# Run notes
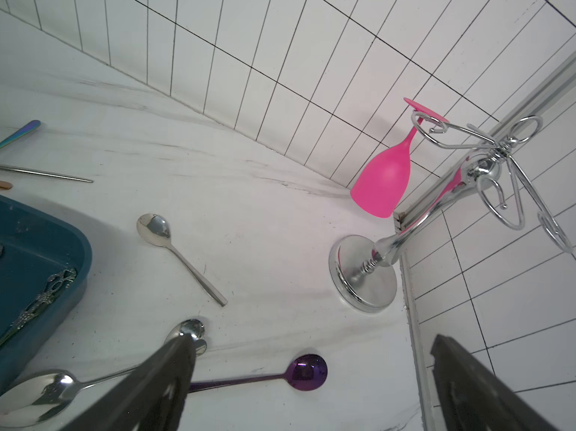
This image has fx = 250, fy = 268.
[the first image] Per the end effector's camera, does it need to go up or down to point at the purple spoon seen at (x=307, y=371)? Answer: down
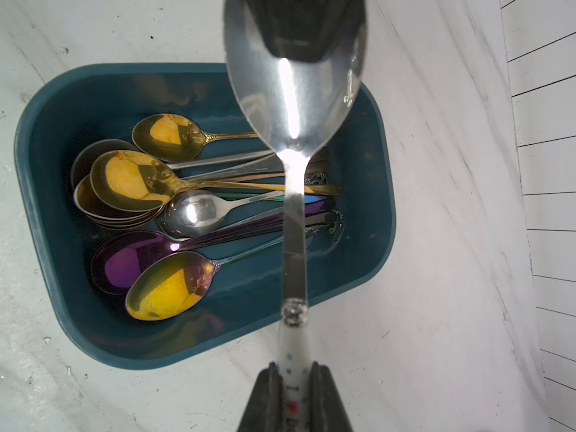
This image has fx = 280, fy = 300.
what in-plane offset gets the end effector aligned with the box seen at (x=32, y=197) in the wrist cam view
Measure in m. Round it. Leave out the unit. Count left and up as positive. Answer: [+0.13, +0.04]
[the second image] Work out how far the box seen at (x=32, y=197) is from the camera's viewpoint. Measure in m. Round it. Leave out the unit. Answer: 0.14
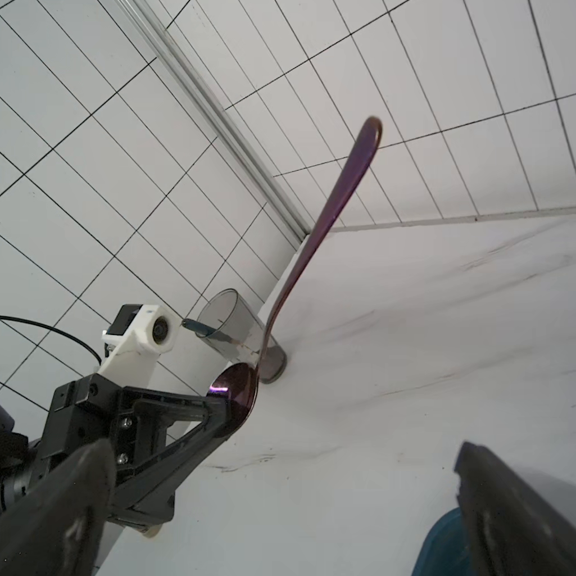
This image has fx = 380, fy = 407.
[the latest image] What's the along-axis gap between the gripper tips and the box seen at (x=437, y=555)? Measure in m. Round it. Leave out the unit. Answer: 0.09
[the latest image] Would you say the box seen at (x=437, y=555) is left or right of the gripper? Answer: right
